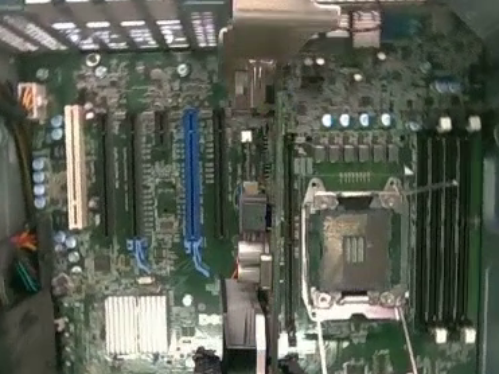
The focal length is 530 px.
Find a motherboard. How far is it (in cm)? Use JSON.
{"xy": [326, 194], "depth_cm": 37.5}
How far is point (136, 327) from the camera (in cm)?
38.5
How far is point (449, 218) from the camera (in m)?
0.377
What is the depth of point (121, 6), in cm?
27.7
